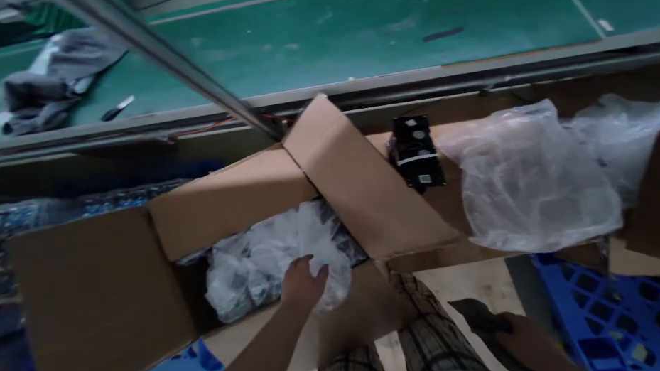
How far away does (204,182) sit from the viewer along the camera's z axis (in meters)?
0.643

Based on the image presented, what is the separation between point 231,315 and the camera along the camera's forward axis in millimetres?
635

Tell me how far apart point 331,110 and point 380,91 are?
18.4 cm

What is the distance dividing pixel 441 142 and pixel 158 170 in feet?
5.017

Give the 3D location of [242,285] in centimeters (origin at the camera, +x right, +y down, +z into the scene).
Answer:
(-22.6, 33.6, 64.4)

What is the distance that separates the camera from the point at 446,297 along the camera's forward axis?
3.257ft

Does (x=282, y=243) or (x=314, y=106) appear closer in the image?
(x=314, y=106)

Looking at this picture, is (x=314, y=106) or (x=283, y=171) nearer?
(x=314, y=106)

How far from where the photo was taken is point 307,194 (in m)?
0.641

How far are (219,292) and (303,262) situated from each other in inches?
12.65

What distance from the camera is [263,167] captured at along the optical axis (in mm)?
636

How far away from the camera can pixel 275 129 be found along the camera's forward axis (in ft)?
2.448

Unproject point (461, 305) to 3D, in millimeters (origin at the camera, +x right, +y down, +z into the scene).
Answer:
(273, 324, 510)

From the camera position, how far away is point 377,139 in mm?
655

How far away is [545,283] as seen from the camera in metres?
0.999

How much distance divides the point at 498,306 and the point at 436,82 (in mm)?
1160

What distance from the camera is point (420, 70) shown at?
1.502 feet

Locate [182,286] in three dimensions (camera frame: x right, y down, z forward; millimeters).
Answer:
(-401, 358, 683)

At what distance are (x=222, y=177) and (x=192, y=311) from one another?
46.6cm

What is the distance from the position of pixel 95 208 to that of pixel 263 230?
86.7 cm

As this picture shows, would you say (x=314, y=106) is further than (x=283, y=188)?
No
